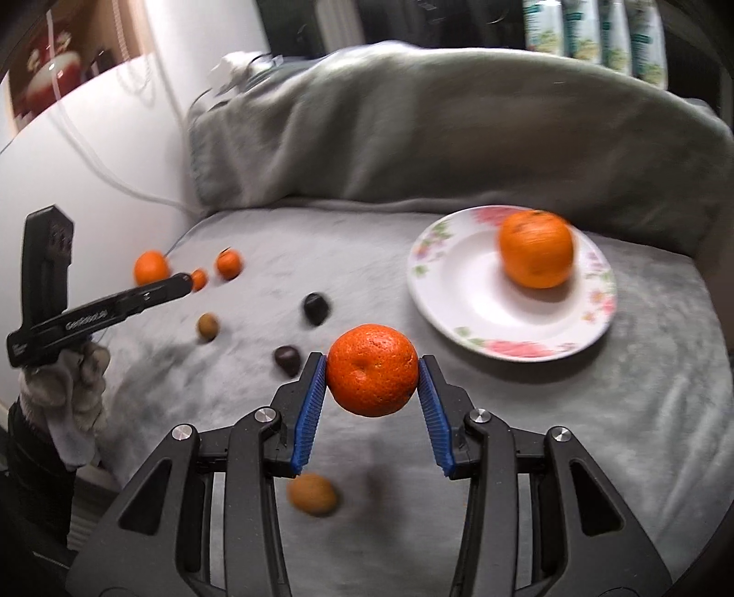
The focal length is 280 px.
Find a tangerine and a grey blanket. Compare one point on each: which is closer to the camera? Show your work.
Tangerine: at (370, 361), depth ≈ 10.7 cm
Grey blanket: at (391, 125), depth ≈ 27.2 cm
Comparison: 10.7 < 27.2
Closer: tangerine
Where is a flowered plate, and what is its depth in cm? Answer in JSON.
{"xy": [459, 287], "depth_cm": 23.3}
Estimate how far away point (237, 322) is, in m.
0.268
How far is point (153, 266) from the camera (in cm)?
33.9
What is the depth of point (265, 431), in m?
0.069
